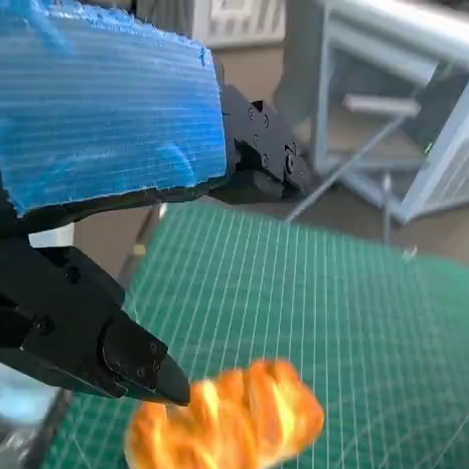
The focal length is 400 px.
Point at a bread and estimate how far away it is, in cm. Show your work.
Pixel: (249, 420)
Edges: (130, 467), (314, 397)
Size in pixels = sqrt((314 - 130)**2 + (467 - 397)**2) = 197 px
Actual size ~ 11.0 cm
Distance = focal length * actual size / size in pixels = 400 * 11.0 / 197 = 22.3 cm
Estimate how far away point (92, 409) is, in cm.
24.4
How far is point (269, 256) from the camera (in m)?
0.376
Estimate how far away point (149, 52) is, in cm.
7.0
